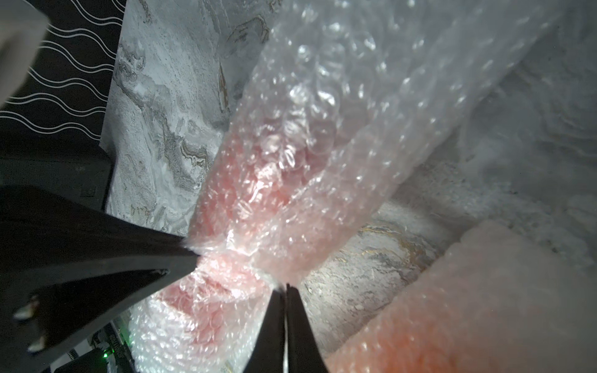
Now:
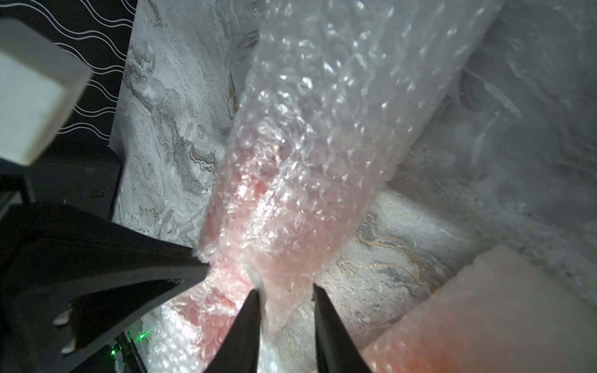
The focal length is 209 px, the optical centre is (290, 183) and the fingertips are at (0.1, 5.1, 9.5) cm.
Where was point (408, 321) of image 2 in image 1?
[398, 302]
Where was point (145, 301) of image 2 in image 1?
[127, 293]
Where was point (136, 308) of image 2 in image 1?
[117, 302]
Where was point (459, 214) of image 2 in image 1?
[447, 196]
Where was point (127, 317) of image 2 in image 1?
[106, 312]
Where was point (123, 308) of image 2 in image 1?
[102, 303]
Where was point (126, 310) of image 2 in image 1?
[105, 305]
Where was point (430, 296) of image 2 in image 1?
[419, 276]
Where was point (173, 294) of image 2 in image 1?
[159, 286]
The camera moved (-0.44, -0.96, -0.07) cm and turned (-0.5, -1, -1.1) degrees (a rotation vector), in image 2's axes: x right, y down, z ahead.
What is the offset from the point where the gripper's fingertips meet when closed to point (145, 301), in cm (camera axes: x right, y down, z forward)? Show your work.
In image 1: (127, 293)
Lens distortion: small, but non-square pixels can throw off triangulation
Depth ≈ 11.9 cm
Right of the camera ≈ -8.2 cm
Down from the camera ≈ 6.3 cm
From the fingertips = (right, down, depth) - fingertips = (-8.2, 6.3, 11.9) - (0.1, 5.1, 9.5) = (-8.3, 1.2, 2.4) cm
Is that point where the fingertips would close? no
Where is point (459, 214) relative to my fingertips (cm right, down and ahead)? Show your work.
In image 1: (447, 196)
Lens distortion: small
With the camera's turn undone = (447, 196) rotated by (0.5, 1, 1.1) degrees = (452, 197)
Parallax in y = 197 - 214 = -17 px
Pixels from centre = 197 - 183 = 14 px
Depth = (focal length × move down - pixels from centre × move ahead) / parallax = (209 × (-0.96) - 14 × (-0.07)) / (-17) = (-200.64 - (-0.98)) / (-17) = -199.66 / (-17) = 11.7 cm
Right of the camera = (x - centre x) × depth / focal length = (459 - 290) × 11.7 / 209 = 9.5 cm
Down from the camera = (y - centre y) × depth / focal length = (214 - 183) × 11.7 / 209 = 1.7 cm
From the fingertips = (right, down, depth) - fingertips = (9.5, 1.7, 11.7) - (0.1, 5.1, 9.5) = (9.4, -3.4, 2.2) cm
Is that point where the fingertips would close? no
